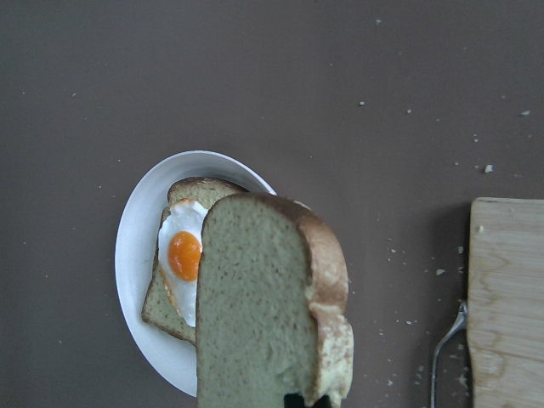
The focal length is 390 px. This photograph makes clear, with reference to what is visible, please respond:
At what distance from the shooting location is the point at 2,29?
0.52m

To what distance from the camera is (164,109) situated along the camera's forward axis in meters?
0.37

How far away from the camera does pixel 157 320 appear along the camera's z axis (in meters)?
0.36

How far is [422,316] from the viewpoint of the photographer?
25.3 cm

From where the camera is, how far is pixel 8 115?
0.52 m

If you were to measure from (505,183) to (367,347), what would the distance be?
0.457ft

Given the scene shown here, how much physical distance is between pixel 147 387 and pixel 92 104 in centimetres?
30.0

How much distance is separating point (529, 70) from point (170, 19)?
11.62 inches

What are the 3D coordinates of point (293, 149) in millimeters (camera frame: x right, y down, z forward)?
(16, -41, 300)

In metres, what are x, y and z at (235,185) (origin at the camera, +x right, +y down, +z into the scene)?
(-0.030, -0.014, 0.313)

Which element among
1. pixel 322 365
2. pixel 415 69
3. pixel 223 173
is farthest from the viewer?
pixel 223 173

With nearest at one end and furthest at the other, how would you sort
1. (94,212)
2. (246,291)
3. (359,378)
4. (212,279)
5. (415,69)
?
(246,291), (212,279), (415,69), (359,378), (94,212)

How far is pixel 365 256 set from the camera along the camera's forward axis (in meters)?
0.27

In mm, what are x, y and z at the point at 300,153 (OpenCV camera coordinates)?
(21, -37, 297)

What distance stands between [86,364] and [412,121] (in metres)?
0.42

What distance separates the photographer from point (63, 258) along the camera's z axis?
0.46 m

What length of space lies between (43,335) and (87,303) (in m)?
0.10

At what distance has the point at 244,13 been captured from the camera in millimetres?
322

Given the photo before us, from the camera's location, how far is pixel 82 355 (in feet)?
1.46

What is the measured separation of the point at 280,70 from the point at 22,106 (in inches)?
14.99

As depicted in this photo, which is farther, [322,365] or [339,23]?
[339,23]

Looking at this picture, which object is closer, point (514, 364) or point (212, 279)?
point (212, 279)

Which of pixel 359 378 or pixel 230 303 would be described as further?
pixel 359 378
